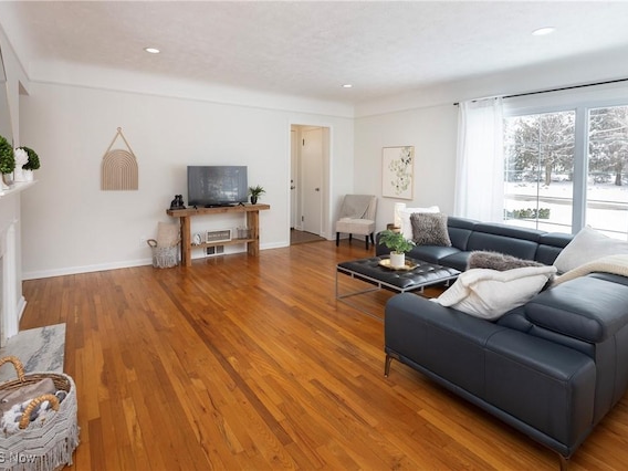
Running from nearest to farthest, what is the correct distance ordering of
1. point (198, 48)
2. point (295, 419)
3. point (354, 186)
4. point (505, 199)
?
point (295, 419)
point (198, 48)
point (505, 199)
point (354, 186)

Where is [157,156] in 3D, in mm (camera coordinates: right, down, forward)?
(-2172, -1101, 5612)

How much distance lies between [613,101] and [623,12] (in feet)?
4.42

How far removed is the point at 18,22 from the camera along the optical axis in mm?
3480

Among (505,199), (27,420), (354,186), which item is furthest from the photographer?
(354,186)

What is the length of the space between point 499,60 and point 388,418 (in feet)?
13.4

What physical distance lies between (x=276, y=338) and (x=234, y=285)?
161 cm

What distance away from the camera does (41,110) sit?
4834 mm

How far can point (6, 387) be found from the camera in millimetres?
1965

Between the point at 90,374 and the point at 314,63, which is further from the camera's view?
the point at 314,63

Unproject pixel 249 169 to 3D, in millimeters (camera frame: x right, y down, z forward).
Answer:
(-1038, -1063, 6457)

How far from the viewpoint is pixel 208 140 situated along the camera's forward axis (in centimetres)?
600

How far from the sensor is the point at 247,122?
6305 mm

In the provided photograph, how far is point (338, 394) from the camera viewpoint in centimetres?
238

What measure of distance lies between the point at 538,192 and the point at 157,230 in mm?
5097

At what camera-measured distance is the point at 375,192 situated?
7.26m

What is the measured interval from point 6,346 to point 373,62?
14.2ft

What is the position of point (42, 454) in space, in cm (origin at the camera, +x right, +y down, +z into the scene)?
(-114, 92, 171)

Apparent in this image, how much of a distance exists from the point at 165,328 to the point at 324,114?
16.4 feet

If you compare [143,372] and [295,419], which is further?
[143,372]

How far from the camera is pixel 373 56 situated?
4.31 metres

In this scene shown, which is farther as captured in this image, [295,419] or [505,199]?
[505,199]

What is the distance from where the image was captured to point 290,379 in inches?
101
